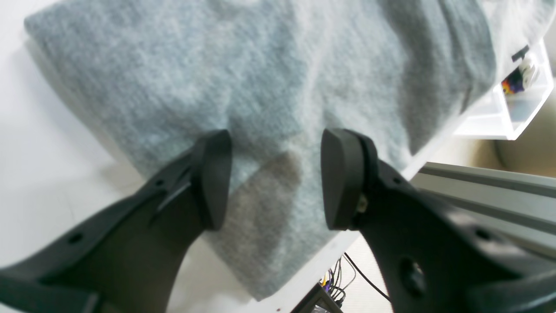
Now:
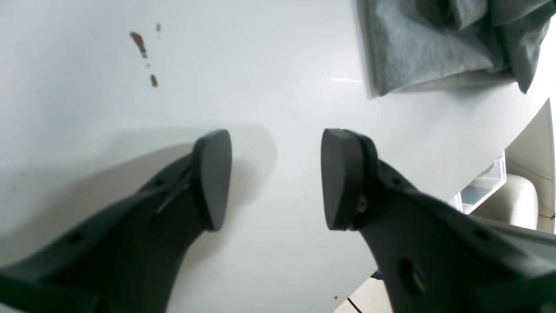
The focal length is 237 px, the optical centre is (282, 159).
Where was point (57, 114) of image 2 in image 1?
out of view
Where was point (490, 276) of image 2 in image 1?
on the gripper
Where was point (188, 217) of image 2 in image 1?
on the gripper
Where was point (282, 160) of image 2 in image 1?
hidden
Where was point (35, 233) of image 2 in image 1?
out of view
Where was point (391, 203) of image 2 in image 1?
on the gripper
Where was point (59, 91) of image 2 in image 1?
out of view
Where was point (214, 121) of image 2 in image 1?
[58, 180]
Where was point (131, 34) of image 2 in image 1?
out of view
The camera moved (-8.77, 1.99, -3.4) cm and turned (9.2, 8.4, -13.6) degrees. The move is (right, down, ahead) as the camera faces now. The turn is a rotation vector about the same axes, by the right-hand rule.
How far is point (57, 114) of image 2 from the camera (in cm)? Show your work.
In image 1: out of view, so can't triangulate
Depth by eye ≈ 10.0 cm
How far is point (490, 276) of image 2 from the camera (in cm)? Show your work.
In image 1: it moves with the camera, so can't triangulate
Depth by eye ≈ 4.8 cm
